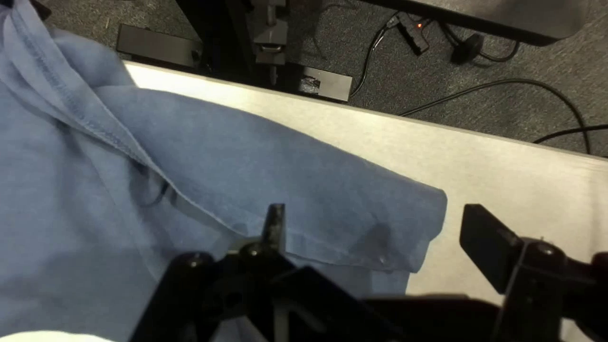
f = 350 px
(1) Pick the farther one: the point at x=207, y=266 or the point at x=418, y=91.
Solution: point at x=418, y=91
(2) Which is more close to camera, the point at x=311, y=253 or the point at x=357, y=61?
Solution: point at x=311, y=253
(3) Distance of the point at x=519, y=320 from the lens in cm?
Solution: 7.6
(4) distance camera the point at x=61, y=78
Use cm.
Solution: 21.4
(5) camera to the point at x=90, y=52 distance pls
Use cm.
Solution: 23.8
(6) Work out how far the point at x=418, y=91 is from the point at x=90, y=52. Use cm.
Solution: 95.4
